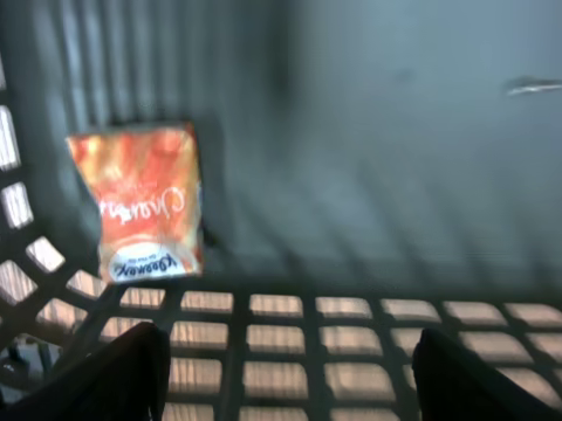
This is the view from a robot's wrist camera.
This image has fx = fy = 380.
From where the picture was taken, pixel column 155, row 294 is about 20.9 cm away.
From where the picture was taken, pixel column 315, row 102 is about 20.5 cm away.
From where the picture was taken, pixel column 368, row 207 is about 22.5 cm away.
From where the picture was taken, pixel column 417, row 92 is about 20.4 cm away.
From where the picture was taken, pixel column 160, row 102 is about 20.1 cm away.
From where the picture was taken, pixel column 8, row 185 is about 19.6 cm away.
